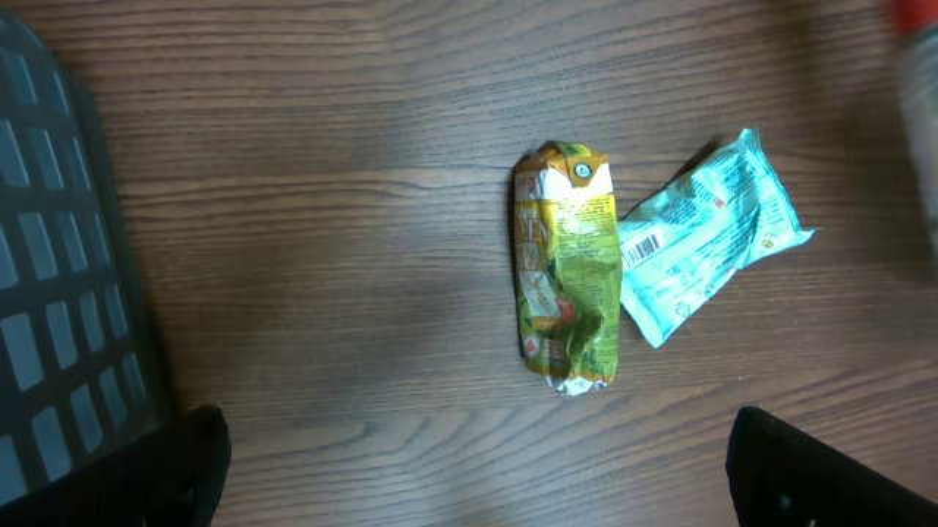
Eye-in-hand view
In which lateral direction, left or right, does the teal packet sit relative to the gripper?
It's right for the teal packet.
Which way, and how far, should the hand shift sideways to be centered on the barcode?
I'd say 109 millimetres to the right.
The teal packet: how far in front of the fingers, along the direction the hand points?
207 millimetres.
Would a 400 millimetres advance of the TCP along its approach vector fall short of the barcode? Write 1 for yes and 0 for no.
0
